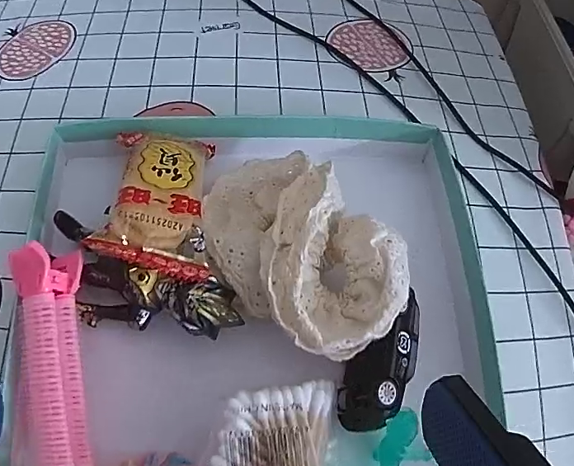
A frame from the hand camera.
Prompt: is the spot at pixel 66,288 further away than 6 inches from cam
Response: yes

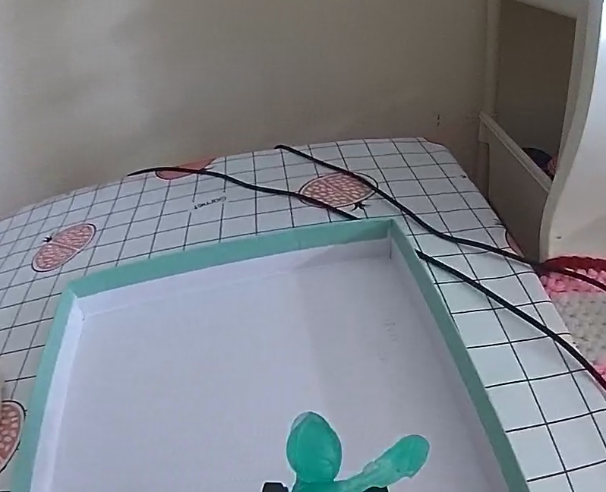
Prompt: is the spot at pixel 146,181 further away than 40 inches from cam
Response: no

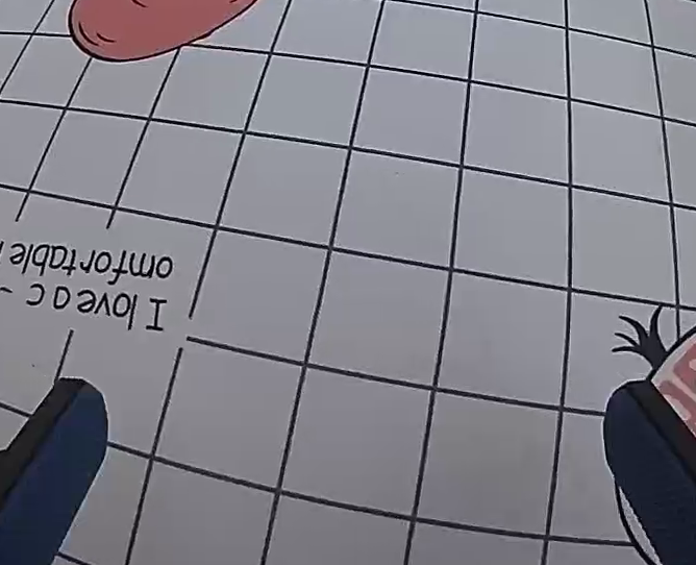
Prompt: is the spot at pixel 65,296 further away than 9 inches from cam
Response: no

